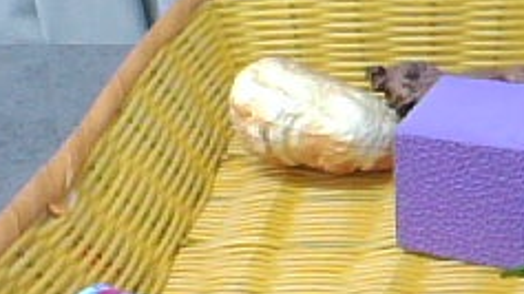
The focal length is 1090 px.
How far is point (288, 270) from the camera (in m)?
0.492
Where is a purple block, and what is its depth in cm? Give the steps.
Location: (483, 147)
Edges: (468, 261), (489, 80)
Apparent size = sqrt((489 - 468)^2 + (261 - 80)^2) = 182 px
Real size ≈ 8.1 cm
Distance = focal length * real size / apparent size = 1090 * 8.1 / 182 = 48.5 cm
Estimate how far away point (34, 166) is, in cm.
63.0
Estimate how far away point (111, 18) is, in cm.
79.9
